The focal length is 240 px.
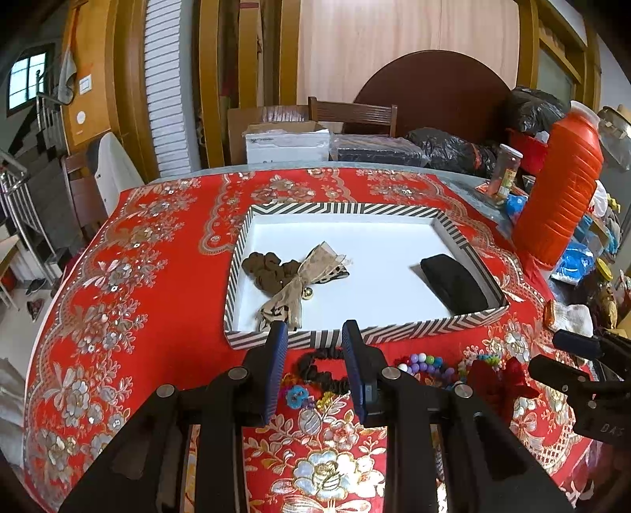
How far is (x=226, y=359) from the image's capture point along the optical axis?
0.706 ft

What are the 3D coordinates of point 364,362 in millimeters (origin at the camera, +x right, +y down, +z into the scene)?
(18, 37, 85)

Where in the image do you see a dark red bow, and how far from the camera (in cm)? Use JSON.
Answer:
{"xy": [506, 380], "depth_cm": 17.7}

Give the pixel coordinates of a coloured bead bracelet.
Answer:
(426, 363)

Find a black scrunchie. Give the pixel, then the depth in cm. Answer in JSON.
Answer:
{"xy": [320, 375], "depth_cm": 19.3}

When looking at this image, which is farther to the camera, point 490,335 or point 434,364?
point 490,335

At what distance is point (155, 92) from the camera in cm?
69.5

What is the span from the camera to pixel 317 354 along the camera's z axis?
219 millimetres

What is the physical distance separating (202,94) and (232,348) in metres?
1.07

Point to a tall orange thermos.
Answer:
(560, 186)

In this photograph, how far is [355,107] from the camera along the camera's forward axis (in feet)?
2.74

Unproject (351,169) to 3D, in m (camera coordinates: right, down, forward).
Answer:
(0.091, -0.242, 0.576)

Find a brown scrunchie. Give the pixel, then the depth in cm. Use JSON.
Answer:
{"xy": [262, 266], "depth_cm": 28.0}

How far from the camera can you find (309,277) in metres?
0.27

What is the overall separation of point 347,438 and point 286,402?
62 millimetres

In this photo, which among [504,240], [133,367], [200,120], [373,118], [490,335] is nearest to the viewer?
[133,367]

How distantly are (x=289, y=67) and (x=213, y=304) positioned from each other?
99.7 cm

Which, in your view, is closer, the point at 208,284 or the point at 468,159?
the point at 208,284

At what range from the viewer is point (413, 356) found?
0.21m

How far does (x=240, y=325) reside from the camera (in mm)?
243

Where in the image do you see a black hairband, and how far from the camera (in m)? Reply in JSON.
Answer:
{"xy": [454, 282], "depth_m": 0.264}

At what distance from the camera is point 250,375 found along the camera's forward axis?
0.249 feet

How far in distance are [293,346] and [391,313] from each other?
11.7cm
